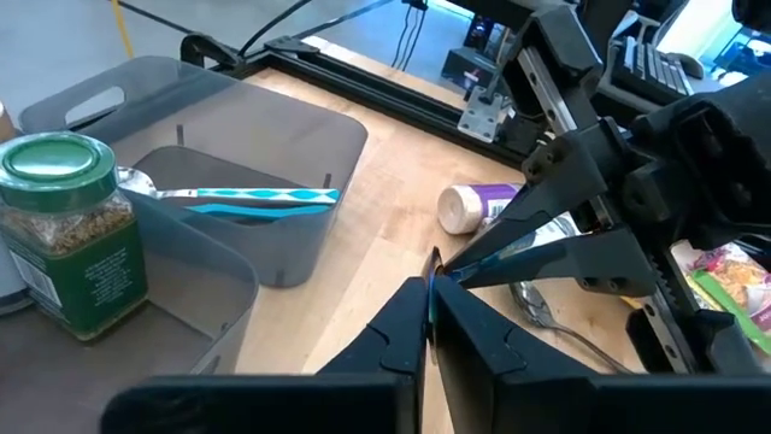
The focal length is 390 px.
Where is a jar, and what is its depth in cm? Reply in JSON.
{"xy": [74, 229], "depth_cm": 17.4}
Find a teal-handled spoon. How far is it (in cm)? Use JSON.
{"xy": [260, 198], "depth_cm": 32.1}
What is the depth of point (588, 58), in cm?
16.1
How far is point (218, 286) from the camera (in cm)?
21.5
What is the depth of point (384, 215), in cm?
38.1
